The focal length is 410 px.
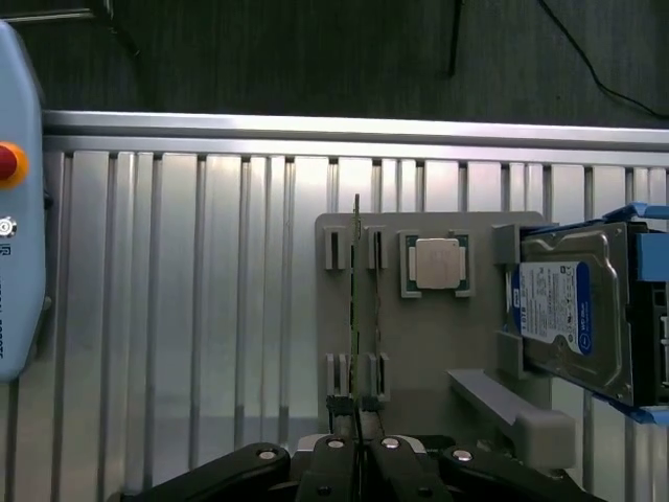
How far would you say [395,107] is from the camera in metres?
1.253

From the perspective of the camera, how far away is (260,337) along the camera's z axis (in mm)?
366

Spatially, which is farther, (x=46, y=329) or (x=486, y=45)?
(x=486, y=45)

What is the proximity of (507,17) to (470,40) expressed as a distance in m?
0.146

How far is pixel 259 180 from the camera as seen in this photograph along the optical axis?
373 millimetres

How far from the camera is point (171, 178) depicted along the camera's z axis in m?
0.370

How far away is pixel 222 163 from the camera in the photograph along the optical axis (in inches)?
14.65

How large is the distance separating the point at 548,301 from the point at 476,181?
134mm

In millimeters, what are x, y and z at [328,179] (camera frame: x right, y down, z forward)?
(-4, -70, 376)

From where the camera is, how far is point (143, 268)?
36.6 cm

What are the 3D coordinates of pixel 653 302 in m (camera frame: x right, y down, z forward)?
(0.175, 0.026, 0.223)

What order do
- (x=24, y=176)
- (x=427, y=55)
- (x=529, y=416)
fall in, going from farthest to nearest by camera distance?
(x=427, y=55) > (x=24, y=176) > (x=529, y=416)

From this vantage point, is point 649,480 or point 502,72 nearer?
point 649,480

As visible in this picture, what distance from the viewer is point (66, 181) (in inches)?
14.54

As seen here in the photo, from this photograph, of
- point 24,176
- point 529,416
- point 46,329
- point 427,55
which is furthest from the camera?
point 427,55

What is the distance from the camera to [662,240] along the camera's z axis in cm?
21.9

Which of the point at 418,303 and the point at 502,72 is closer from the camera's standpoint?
the point at 418,303

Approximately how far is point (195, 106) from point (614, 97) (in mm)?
1310

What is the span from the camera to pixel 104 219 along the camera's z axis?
0.366 metres

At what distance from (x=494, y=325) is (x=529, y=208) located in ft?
0.373

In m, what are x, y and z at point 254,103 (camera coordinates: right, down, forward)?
(-0.237, -0.458, 1.230)

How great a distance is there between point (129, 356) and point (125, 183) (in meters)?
0.154

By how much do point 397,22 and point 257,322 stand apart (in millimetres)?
1222
